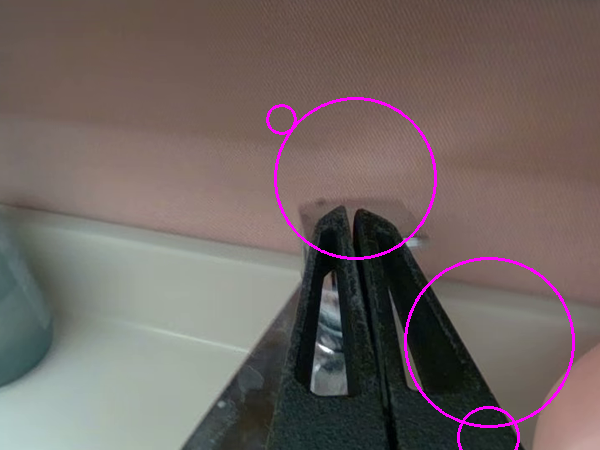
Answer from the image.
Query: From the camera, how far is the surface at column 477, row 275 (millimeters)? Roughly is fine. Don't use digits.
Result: two hundred eighty millimetres
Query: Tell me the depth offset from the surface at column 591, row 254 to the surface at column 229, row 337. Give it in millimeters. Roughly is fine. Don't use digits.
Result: one hundred millimetres
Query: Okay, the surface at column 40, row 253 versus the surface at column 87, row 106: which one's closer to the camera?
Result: the surface at column 87, row 106
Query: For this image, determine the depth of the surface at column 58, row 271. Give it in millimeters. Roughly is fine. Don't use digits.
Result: three hundred seventy-four millimetres
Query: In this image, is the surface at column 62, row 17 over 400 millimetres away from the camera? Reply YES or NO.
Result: NO
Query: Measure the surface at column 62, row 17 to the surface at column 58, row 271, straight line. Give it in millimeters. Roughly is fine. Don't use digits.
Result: one hundred seventy-three millimetres
